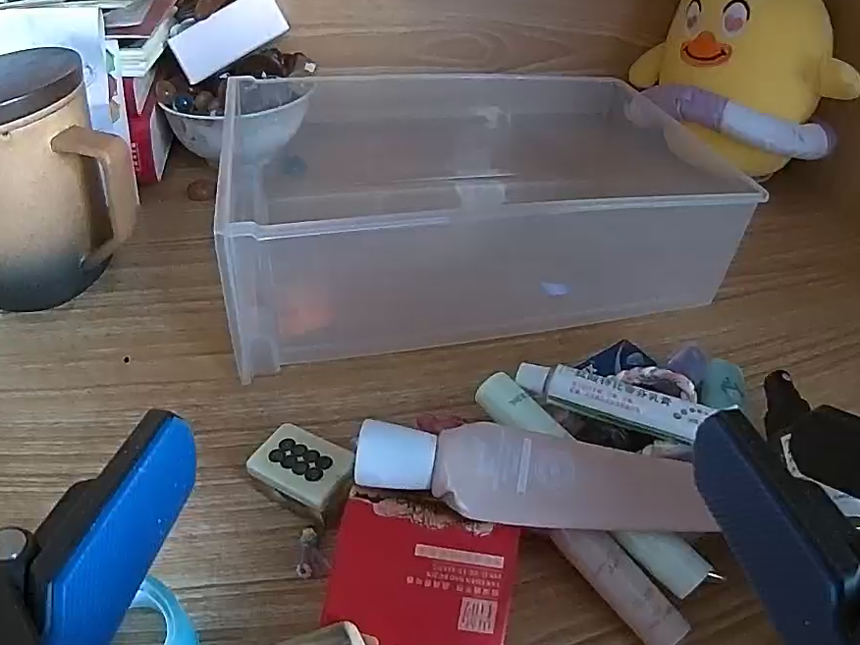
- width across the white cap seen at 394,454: 2.4 cm.
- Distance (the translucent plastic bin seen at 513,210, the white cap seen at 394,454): 10.6 cm.
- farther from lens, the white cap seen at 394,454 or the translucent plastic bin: The translucent plastic bin.
